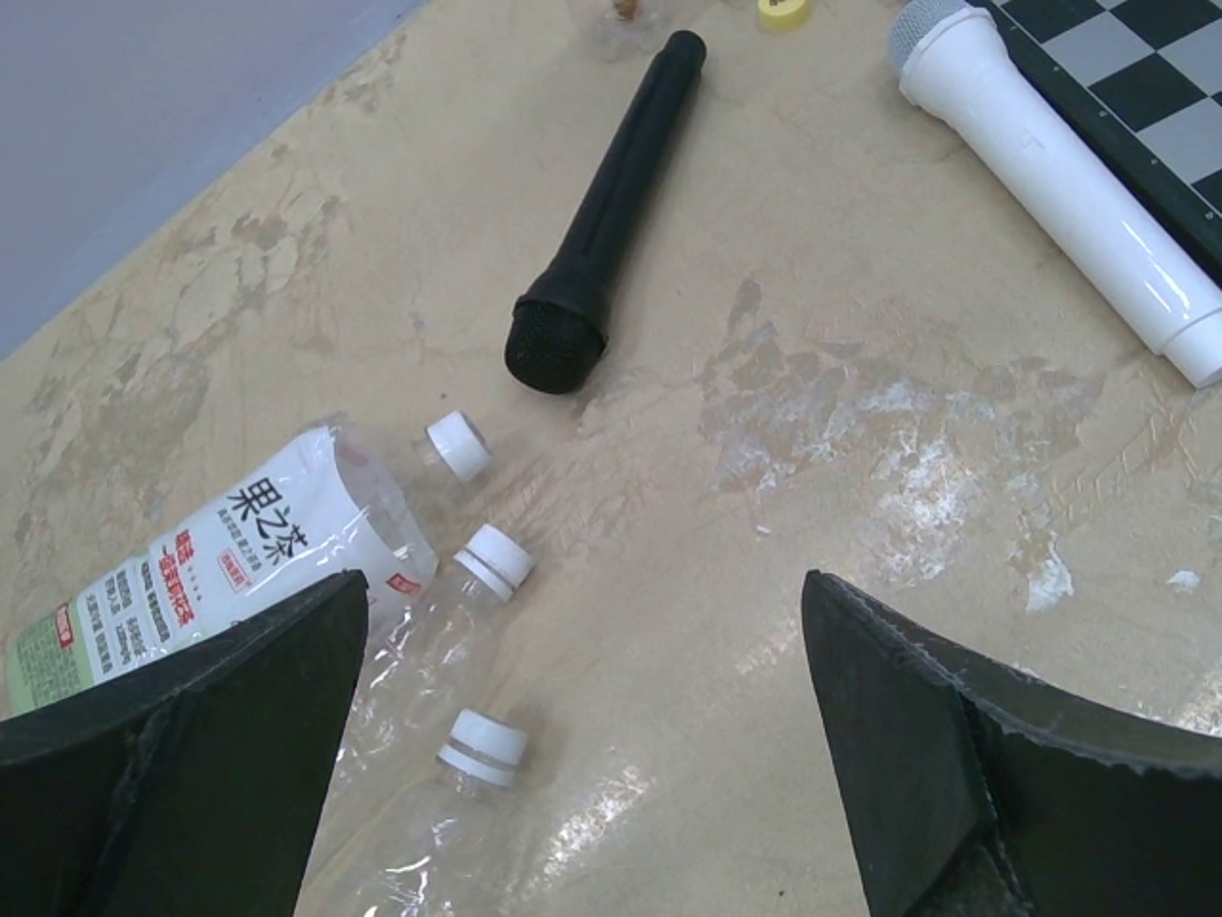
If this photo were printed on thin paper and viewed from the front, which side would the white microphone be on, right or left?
Right.
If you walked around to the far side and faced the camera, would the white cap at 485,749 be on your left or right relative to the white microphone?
Right.
